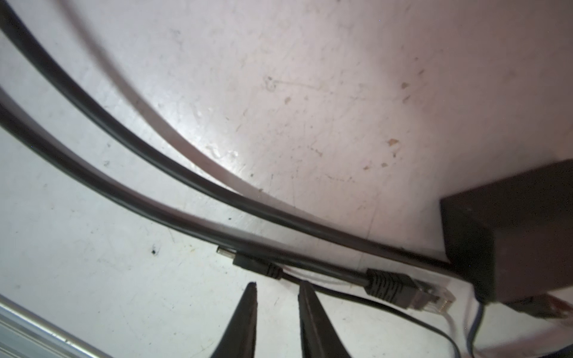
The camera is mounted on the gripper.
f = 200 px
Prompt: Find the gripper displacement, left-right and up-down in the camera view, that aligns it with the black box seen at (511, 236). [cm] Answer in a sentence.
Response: For the TCP to aim directly at the black box seen at (511, 236), the required in-plane correction is 8.3 centimeters to the right and 4.0 centimeters up.

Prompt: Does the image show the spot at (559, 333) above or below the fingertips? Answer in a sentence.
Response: In the image, the spot at (559, 333) is below the fingertips.

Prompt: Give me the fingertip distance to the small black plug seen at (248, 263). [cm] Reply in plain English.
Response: Distance from the fingertips to the small black plug seen at (248, 263): 1.9 centimeters.

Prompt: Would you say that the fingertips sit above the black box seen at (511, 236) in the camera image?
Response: No.

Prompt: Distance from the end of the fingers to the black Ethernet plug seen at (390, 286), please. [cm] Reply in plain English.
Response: Straight-line range from the fingertips to the black Ethernet plug seen at (390, 286): 5.8 centimeters.

